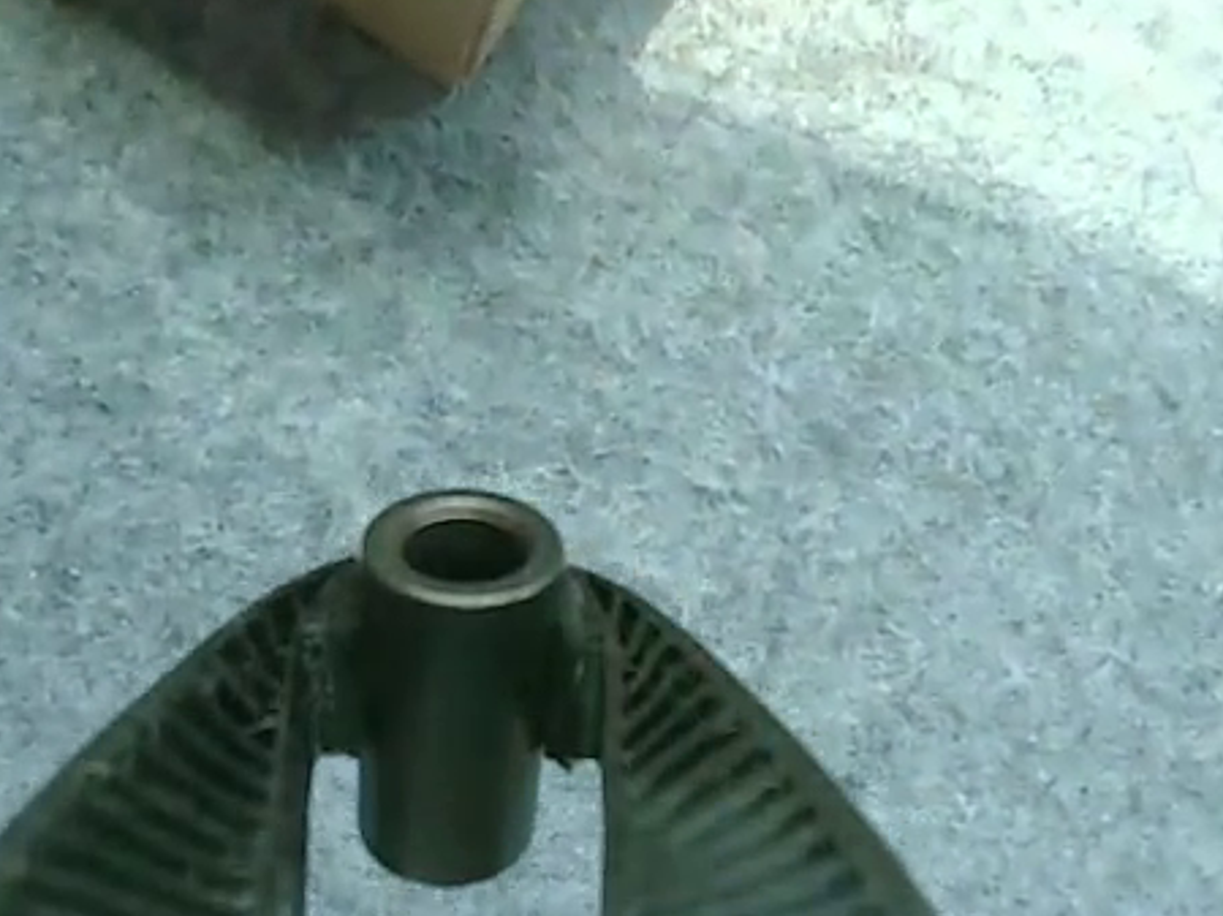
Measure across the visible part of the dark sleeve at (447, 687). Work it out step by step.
True size ≈ 2.4 cm
Edge pixels: (324, 687), (596, 687)
Size in pixels = 596 − 324 = 272 px
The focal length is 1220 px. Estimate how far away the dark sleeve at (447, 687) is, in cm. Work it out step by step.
Depth = focal length × true size / size in pixels = 1220 × 2.4 / 272 = 10.8 cm
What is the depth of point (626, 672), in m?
0.108
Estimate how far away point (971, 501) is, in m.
0.204
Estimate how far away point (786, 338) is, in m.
0.200
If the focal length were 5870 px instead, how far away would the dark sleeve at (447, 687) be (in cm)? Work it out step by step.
Depth = focal length × true size / size in pixels = 5870 × 2.4 / 272 = 51.8 cm
